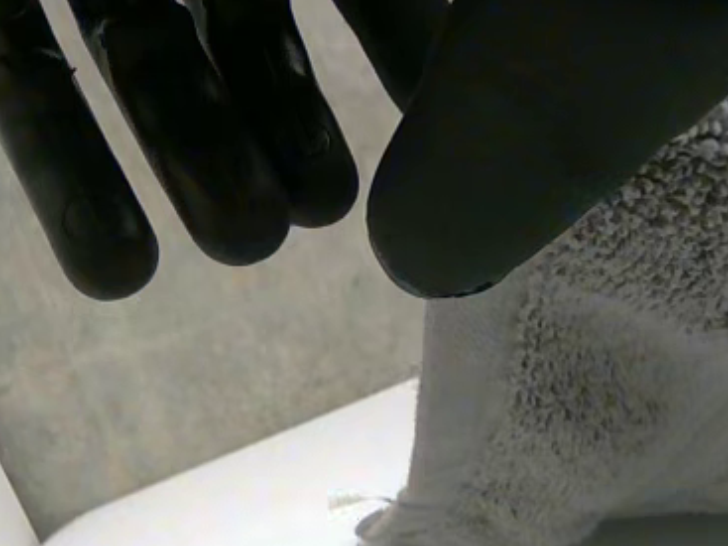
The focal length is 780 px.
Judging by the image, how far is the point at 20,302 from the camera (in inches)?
26.26

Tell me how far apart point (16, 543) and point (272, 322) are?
0.927 ft

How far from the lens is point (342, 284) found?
70.7 centimetres

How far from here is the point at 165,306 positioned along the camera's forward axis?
68.6cm

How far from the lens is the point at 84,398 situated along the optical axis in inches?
26.99

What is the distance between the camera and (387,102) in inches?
27.30

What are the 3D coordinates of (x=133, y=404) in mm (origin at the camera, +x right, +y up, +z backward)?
(-207, -118, -693)

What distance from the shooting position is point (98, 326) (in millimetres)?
679

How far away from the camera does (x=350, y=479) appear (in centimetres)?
57.2

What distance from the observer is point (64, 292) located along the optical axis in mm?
671

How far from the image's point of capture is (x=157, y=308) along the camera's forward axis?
68.5cm

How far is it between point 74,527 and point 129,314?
7.58 inches

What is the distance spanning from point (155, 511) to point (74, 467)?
0.341 ft

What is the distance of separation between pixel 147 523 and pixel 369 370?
0.23m

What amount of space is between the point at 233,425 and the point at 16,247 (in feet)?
0.81

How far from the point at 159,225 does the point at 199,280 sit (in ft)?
0.20

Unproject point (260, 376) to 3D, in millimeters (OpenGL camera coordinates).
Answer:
(-94, -94, -707)

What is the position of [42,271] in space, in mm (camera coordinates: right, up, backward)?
(-280, 2, -666)
